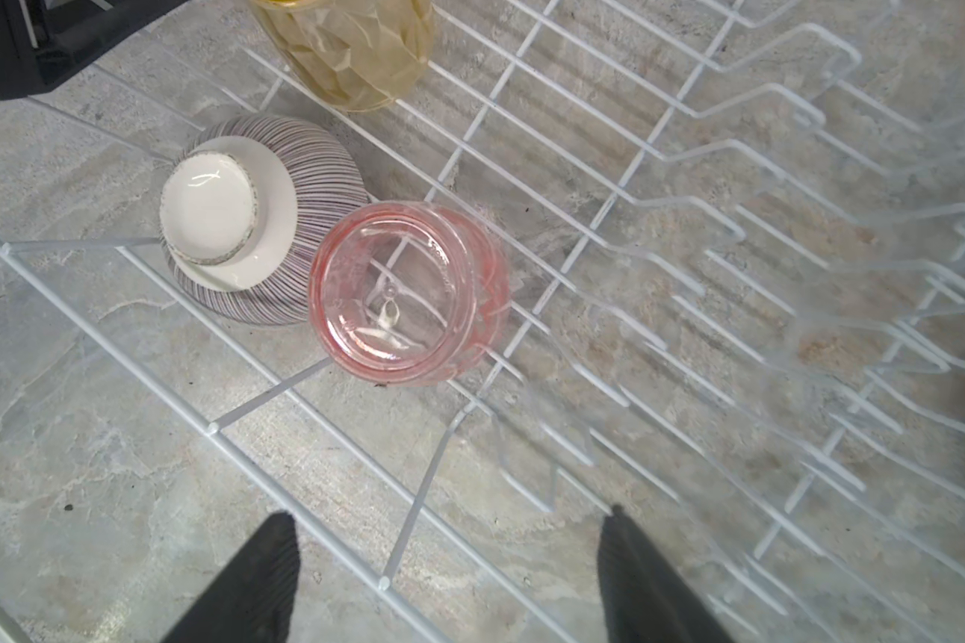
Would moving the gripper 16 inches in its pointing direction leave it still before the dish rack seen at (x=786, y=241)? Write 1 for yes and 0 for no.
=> 0
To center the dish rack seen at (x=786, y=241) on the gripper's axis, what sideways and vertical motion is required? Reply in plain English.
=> Move the gripper 6.9 inches right and 0.8 inches down.
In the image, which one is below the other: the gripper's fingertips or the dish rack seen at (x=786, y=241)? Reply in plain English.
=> In the image, the gripper's fingertips are below the dish rack seen at (x=786, y=241).
